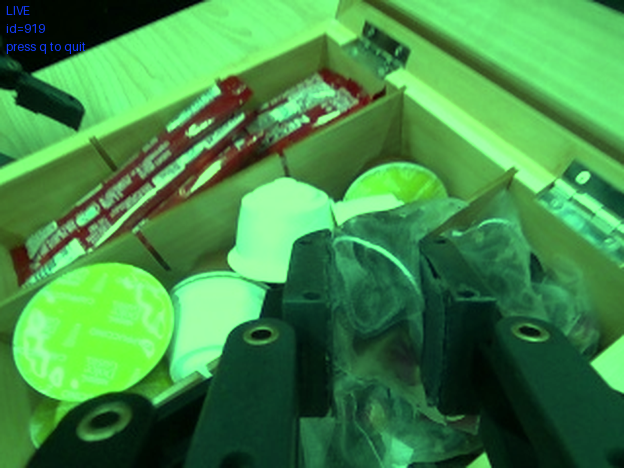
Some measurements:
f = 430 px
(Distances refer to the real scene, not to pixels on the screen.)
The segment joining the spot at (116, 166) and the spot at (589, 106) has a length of 30.3 cm.
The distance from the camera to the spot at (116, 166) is 22.6 cm.
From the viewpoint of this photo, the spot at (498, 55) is 32.3 cm away.
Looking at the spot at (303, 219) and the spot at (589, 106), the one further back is the spot at (589, 106).
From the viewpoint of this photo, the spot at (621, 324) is 14.9 cm away.
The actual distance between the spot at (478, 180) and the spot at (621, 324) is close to 7.7 cm.
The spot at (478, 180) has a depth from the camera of 18.3 cm.
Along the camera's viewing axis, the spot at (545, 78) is 30.2 cm out.
